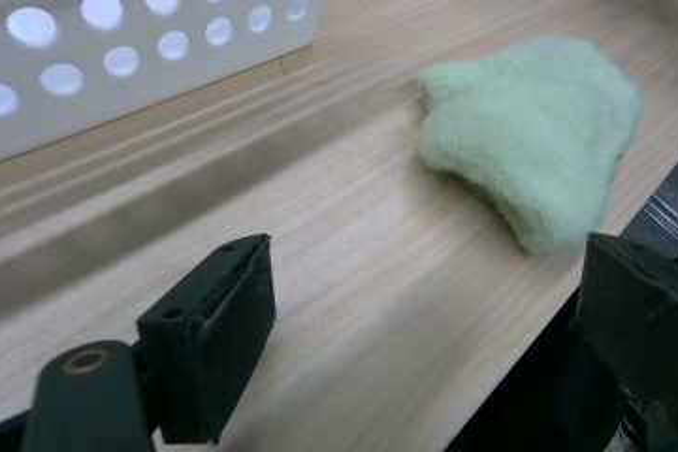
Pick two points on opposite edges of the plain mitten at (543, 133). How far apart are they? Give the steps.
Real size ≈ 7.5 cm
Edge pixels: (460, 62), (609, 189)
Apparent size = √((609 - 460)² + (189 - 62)²) = 196 px
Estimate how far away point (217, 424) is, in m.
0.064
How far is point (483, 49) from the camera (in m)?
0.196
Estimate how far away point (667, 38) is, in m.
0.249
